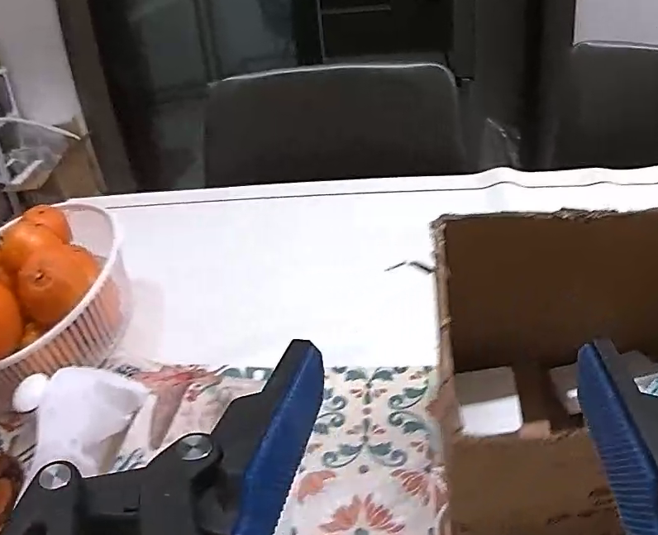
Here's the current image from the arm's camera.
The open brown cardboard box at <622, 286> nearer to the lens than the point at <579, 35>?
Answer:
yes
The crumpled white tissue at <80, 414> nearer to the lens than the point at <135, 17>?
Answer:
yes
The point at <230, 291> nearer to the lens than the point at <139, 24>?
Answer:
yes
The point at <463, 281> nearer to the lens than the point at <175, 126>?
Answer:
yes
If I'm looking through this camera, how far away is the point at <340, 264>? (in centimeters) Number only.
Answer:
51.1
